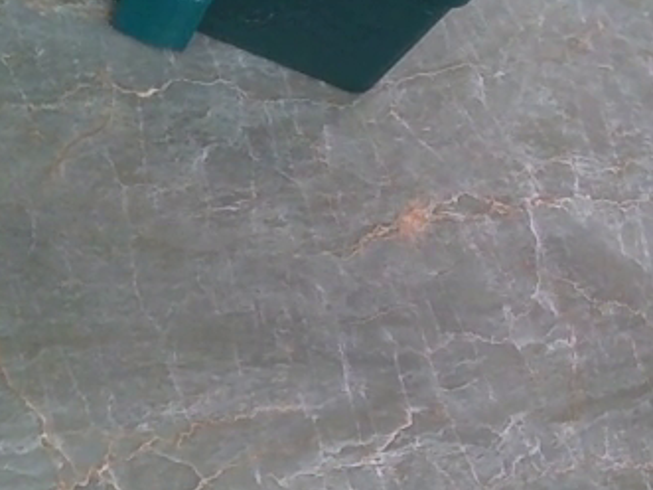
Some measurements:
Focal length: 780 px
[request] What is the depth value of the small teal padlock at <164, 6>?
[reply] approximately 9.8 in
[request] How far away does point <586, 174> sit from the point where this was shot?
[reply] approximately 13.8 in
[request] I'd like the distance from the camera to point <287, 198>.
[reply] approximately 10.6 in
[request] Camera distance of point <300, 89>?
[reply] approximately 11.4 in
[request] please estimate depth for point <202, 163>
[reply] approximately 10.2 in
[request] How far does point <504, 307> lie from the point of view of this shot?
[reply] approximately 11.8 in
